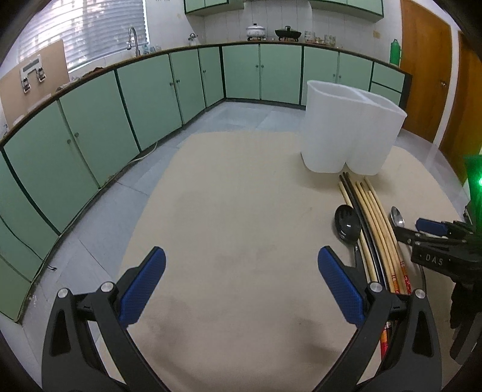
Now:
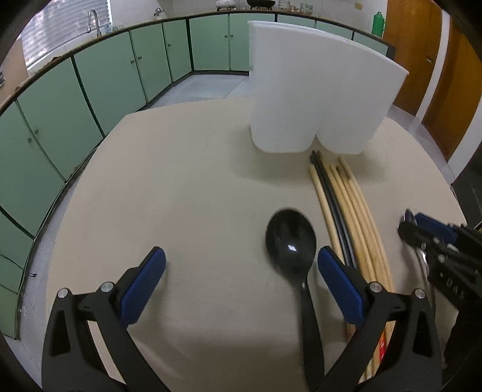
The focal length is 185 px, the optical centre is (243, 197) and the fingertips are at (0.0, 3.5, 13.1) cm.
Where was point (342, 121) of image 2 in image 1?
[364, 153]
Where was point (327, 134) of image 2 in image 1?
[352, 162]
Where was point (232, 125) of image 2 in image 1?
[286, 152]
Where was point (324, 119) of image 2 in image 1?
[354, 152]
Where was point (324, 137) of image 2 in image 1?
[351, 163]
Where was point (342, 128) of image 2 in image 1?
[364, 158]
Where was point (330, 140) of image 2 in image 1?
[355, 166]
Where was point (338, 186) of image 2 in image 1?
[362, 194]
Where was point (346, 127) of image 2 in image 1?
[366, 157]
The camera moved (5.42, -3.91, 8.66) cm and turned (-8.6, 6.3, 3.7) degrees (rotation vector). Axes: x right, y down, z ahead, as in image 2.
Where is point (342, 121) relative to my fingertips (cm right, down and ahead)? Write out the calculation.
Match in image 1: (364, 153)
Lens distortion: too large to triangulate
Depth ≈ 14.5 cm
Right of the camera ≈ 9.3 cm
Down from the camera ≈ -7.2 cm
From the fingertips = (right, down, depth) - fingertips = (9.3, -7.2, 14.5) - (0.0, 3.5, 13.1) = (9.3, -10.7, 1.4) cm
Between the fingers? no
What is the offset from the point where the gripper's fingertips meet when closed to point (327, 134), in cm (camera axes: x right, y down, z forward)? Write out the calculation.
Match in image 1: (352, 162)
Lens distortion: too large to triangulate
Depth ≈ 15.8 cm
Right of the camera ≈ 8.1 cm
Down from the camera ≈ -6.1 cm
From the fingertips = (right, down, depth) - fingertips = (8.1, -6.1, 15.8) - (0.0, 3.5, 13.1) = (8.1, -9.6, 2.7) cm
Between the fingers? no
